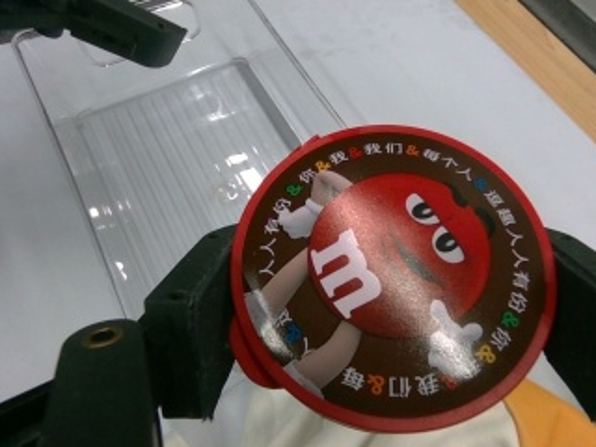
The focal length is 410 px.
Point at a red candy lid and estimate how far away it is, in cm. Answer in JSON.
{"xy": [393, 284], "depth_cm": 6.9}
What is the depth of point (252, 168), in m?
0.319
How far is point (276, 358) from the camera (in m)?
0.066
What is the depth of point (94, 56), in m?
0.353
